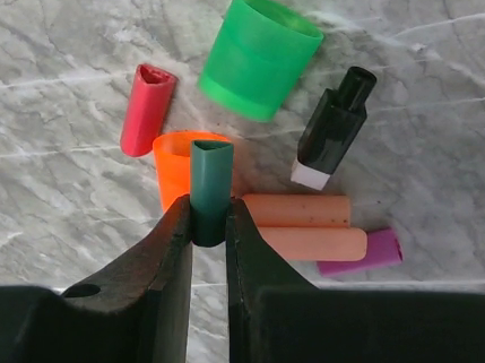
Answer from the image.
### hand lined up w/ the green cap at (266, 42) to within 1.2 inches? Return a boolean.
False

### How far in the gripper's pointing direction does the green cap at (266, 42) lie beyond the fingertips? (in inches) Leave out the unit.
0.7

